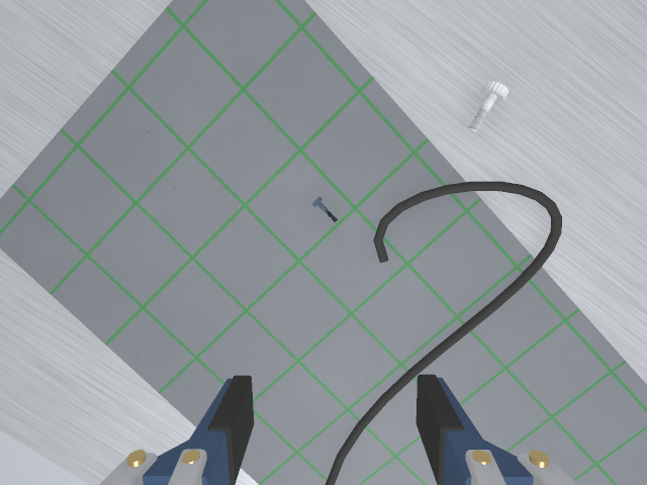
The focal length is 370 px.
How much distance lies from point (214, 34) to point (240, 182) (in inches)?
3.56

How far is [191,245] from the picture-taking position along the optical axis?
9.76 inches

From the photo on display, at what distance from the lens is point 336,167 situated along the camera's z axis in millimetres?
237

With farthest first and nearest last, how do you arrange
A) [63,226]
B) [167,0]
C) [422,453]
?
1. [422,453]
2. [63,226]
3. [167,0]

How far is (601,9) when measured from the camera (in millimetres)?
220

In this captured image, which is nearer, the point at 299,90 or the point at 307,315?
the point at 299,90

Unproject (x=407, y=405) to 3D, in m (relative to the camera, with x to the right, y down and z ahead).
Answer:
(0.061, 0.118, 0.263)

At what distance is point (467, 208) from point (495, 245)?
3.1cm

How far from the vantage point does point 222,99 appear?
232mm

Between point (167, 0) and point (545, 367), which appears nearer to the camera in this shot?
point (167, 0)

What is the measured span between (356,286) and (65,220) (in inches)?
7.96

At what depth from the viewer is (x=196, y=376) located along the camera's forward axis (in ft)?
0.866

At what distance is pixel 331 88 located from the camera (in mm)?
229

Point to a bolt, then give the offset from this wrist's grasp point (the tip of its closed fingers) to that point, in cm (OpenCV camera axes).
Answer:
(324, 208), offset (-0.4, -8.4, 9.2)

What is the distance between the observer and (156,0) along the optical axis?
0.740 ft

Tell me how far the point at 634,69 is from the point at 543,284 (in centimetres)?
14.3

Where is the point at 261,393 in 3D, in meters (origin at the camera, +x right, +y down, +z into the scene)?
(-0.045, 0.109, 0.265)

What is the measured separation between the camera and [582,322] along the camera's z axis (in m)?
0.250
